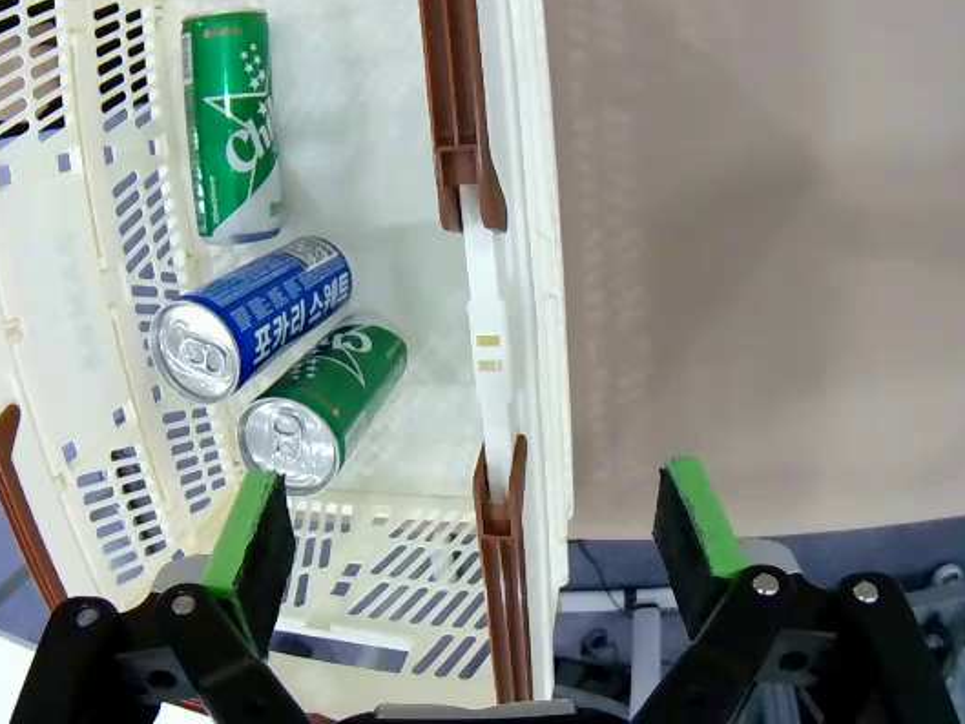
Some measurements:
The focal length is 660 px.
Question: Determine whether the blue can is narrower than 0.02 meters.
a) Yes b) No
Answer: b

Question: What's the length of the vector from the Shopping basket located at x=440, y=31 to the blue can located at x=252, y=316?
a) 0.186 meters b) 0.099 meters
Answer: a

